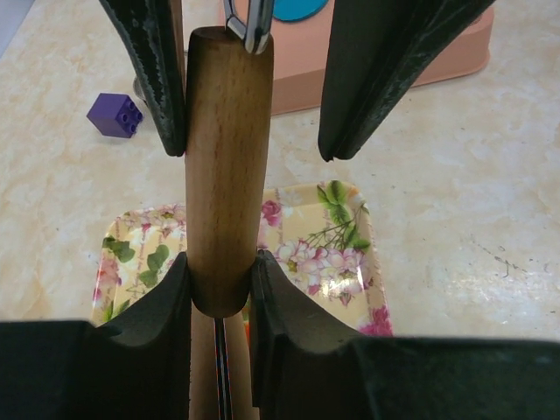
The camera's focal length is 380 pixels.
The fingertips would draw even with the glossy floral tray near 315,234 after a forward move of 9 centimeters.
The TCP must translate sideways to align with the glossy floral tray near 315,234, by 6 centimeters right.
